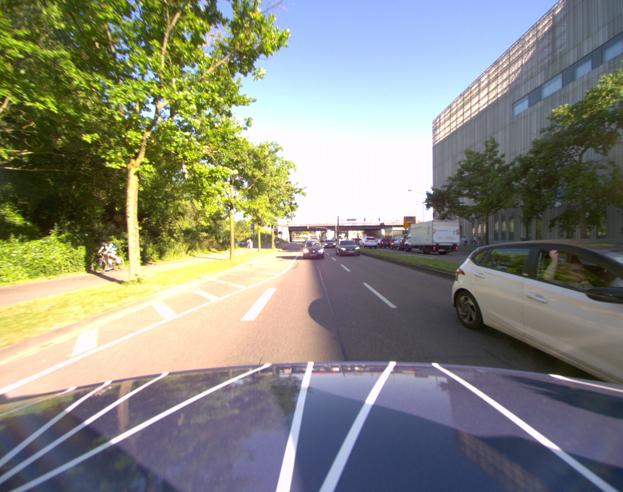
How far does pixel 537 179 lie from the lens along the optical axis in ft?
66.8

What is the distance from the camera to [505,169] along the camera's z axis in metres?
26.4

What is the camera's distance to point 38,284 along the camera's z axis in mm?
9098

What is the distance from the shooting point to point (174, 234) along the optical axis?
19.5 m

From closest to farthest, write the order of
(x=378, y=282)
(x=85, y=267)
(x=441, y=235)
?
(x=378, y=282) → (x=85, y=267) → (x=441, y=235)

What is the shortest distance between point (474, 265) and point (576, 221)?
26205 millimetres

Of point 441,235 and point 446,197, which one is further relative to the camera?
point 446,197

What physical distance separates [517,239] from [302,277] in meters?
34.7

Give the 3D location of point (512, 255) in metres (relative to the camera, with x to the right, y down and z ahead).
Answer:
(3.07, 0.14, 3.71)

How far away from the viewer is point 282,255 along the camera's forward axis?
83.8ft

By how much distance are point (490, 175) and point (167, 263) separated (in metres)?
33.4

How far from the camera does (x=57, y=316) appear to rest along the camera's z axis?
17.7 ft

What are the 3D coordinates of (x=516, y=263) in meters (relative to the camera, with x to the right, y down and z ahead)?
(2.94, 0.24, 3.49)

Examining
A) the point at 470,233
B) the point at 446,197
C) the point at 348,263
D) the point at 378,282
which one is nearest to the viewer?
the point at 378,282

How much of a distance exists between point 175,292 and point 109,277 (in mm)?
5683

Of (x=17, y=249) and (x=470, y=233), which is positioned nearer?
(x=17, y=249)

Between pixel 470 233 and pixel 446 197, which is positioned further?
pixel 470 233

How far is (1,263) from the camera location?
9.47 metres

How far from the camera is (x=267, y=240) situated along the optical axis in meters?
69.7

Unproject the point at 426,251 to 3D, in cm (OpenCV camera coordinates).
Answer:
(1015, 51, 2138)

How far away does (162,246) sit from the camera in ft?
59.1

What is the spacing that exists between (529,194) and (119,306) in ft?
107

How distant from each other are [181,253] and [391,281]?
18.0 metres
